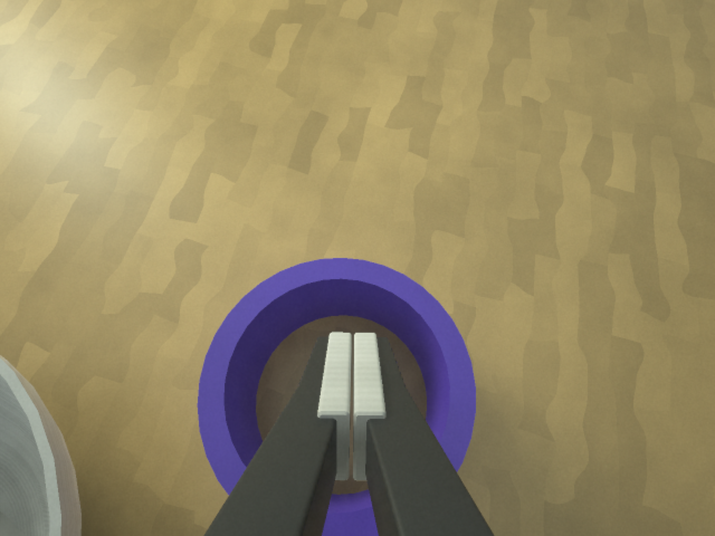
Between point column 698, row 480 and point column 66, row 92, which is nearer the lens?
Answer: Comparing point column 66, row 92 and point column 698, row 480, the smaller distance from the camera belongs to point column 698, row 480.
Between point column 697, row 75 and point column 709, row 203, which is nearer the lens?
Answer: Comparing point column 709, row 203 and point column 697, row 75, the smaller distance from the camera belongs to point column 709, row 203.
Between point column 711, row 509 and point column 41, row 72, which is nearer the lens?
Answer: Comparing point column 41, row 72 and point column 711, row 509, the smaller distance from the camera belongs to point column 711, row 509.
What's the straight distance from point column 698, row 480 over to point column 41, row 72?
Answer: Measured point to point, point column 698, row 480 and point column 41, row 72 are 41.1cm apart.
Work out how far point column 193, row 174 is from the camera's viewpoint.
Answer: The camera is separated from point column 193, row 174 by 22.9cm.
